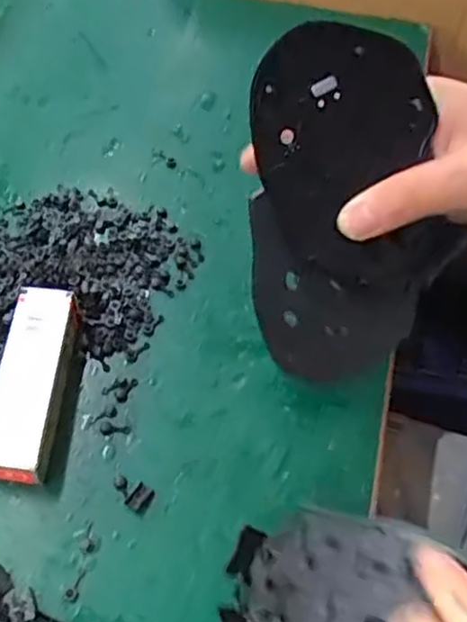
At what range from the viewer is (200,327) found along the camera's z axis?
36.8cm

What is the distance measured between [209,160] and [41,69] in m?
0.138

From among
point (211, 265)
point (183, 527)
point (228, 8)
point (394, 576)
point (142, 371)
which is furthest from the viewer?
point (228, 8)

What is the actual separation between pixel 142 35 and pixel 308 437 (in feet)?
1.029

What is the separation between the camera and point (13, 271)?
367mm

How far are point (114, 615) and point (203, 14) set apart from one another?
0.412 metres

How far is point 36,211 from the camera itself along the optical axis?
0.395 m

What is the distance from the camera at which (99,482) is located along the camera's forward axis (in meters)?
0.319

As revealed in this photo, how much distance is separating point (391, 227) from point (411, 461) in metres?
0.252

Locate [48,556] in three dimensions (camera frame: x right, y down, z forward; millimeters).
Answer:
(-85, 112, 300)

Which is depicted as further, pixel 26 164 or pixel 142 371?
pixel 26 164

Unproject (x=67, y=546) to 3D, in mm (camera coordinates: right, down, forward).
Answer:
(-76, 109, 303)

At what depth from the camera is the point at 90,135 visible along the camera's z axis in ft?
1.418

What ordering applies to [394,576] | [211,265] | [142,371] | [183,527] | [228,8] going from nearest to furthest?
[394,576] < [183,527] < [142,371] < [211,265] < [228,8]

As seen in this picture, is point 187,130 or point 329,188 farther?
point 187,130

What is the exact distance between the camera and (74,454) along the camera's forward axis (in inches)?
12.83

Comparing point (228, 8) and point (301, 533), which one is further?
point (228, 8)

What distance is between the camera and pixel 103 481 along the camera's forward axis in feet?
1.047

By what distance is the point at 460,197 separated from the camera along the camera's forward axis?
0.287 metres

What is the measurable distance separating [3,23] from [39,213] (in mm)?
186

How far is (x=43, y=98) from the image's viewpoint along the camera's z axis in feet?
1.476

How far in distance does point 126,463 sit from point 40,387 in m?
0.056

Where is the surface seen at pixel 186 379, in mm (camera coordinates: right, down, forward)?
(-25, 36, 352)
